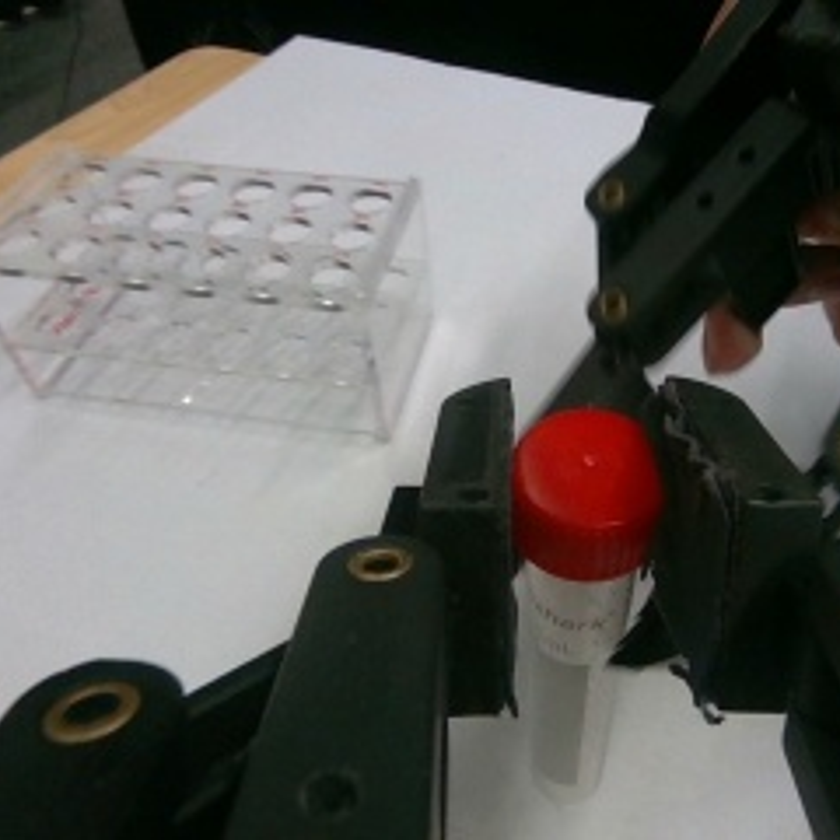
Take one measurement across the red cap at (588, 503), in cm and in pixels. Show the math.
Real size ≈ 2.1 cm
Endpoints: (588, 411), (588, 579)
Apparent size = 579 − 411 = 168 px
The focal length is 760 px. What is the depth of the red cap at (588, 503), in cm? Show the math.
Distance from the camera = focal length × real size / apparent size = 760 × 2.1 / 168 = 9.5 cm
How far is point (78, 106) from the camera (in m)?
1.763
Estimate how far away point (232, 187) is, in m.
0.303
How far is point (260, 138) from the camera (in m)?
0.468
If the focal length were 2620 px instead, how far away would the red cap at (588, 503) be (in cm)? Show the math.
Distance from the camera = focal length × real size / apparent size = 2620 × 2.1 / 168 = 32.8 cm
